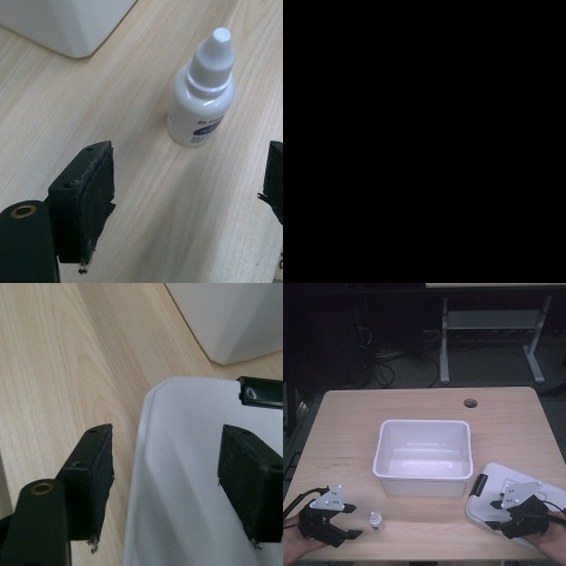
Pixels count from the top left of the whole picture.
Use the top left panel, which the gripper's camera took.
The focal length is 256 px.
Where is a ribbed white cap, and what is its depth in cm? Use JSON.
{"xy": [214, 64], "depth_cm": 9.6}
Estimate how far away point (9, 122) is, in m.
0.16
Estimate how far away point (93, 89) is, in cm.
17.2
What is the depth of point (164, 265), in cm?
14.0
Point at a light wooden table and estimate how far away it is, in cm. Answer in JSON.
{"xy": [6, 106], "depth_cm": 16.5}
